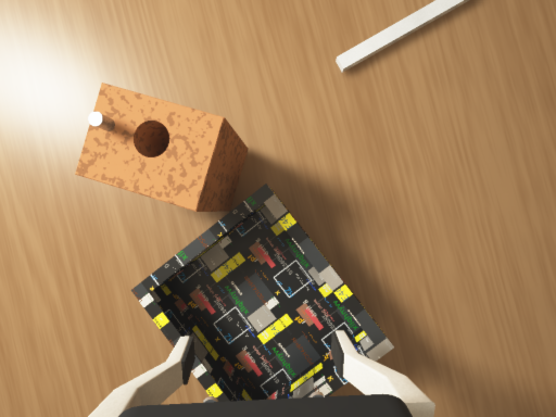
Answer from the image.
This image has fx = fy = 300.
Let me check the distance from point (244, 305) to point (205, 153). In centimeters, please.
11.1 centimetres
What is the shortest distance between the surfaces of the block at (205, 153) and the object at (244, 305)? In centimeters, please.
0.5 centimetres
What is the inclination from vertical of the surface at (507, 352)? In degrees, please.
90 deg
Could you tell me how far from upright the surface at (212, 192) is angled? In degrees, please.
0 deg
